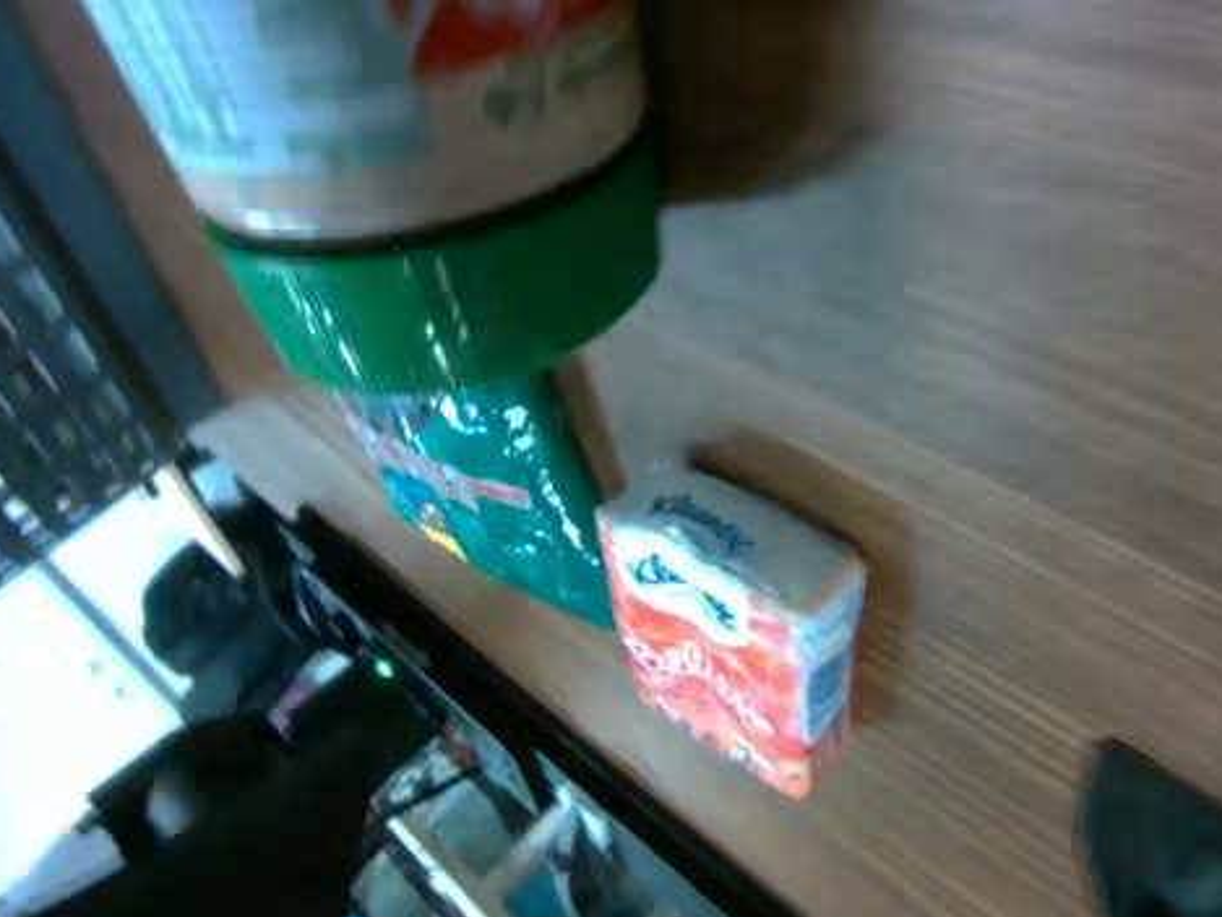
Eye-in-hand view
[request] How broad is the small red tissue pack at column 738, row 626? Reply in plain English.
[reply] Roughly 6.4 centimeters.
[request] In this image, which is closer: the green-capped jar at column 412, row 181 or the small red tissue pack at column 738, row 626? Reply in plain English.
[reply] It's the green-capped jar.
